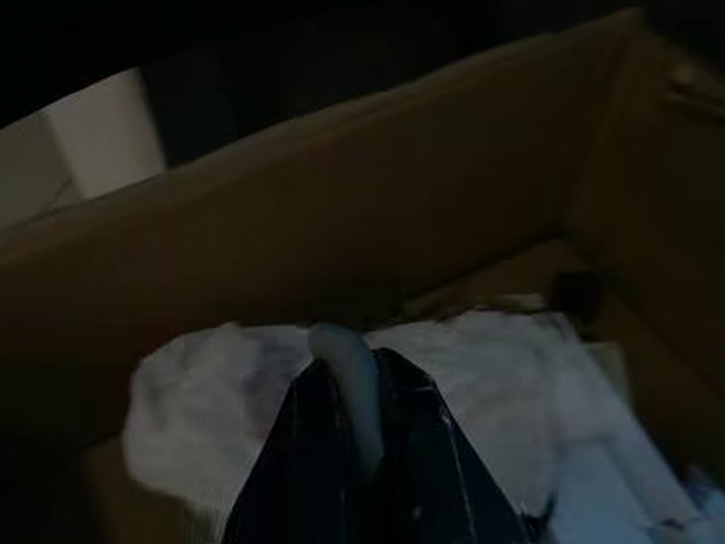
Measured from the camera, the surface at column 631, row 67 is 0.407 meters away.
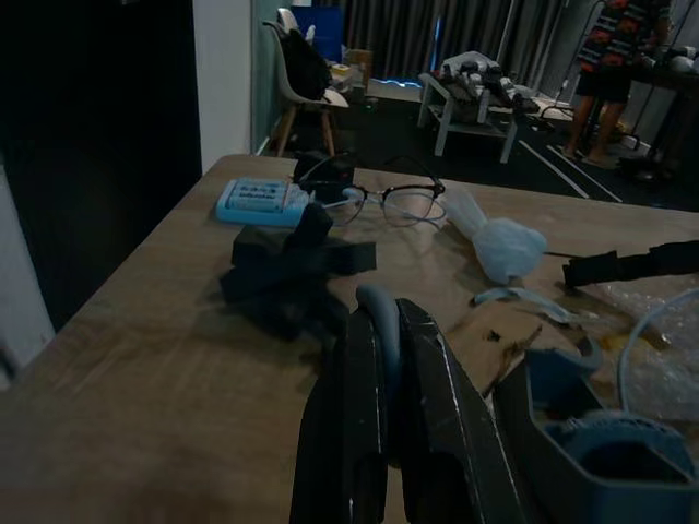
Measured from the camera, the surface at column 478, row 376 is 0.254 meters away.
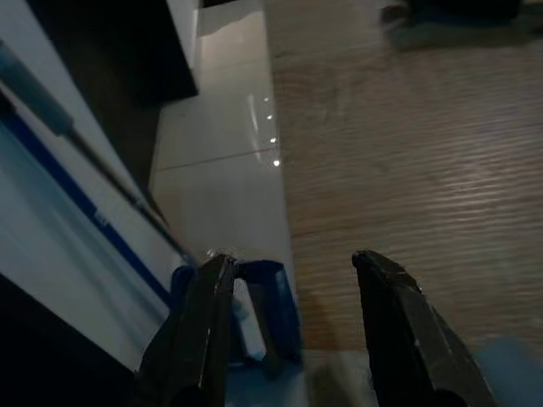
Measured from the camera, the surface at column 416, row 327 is 0.075 meters away.
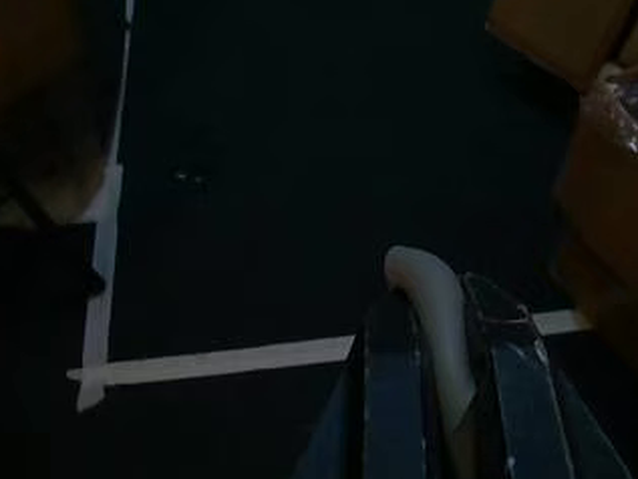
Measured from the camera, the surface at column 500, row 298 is 0.091 meters away.
